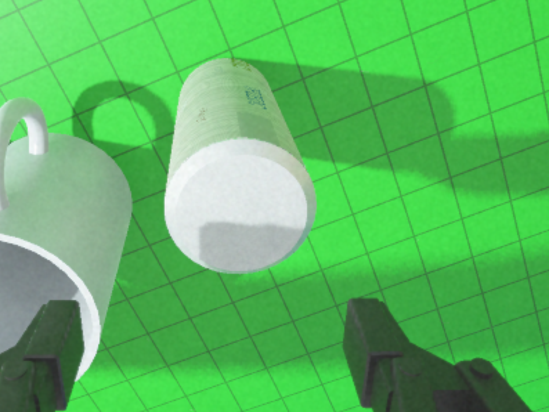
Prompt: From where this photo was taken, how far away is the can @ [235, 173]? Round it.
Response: 17 centimetres.

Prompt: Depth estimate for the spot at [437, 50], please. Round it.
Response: 30 centimetres.

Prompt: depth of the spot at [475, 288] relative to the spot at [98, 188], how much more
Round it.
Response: 11 centimetres.

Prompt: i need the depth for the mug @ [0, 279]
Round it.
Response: 29 centimetres.

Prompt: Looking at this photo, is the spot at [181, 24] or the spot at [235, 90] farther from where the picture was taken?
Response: The spot at [181, 24].

